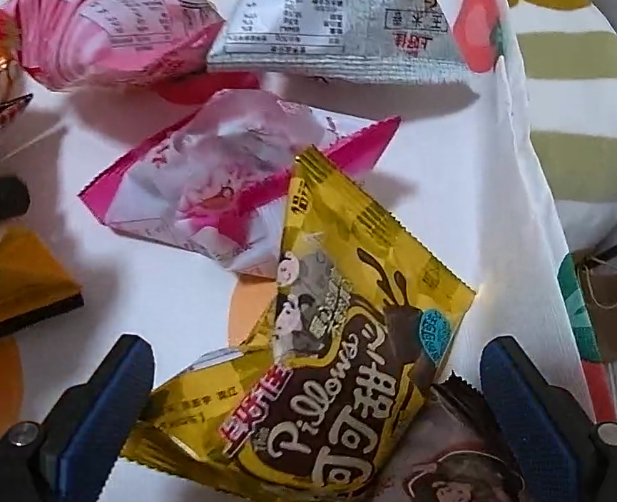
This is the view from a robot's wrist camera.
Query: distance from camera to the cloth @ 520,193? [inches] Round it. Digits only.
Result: 5
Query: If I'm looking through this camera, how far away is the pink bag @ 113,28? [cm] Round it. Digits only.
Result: 12
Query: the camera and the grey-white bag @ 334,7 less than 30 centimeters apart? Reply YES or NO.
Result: YES
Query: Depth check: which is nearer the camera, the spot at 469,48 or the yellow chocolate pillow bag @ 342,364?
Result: yellow chocolate pillow bag @ 342,364
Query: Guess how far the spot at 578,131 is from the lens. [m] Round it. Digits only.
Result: 0.37
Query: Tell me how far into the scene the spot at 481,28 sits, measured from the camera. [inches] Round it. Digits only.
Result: 7
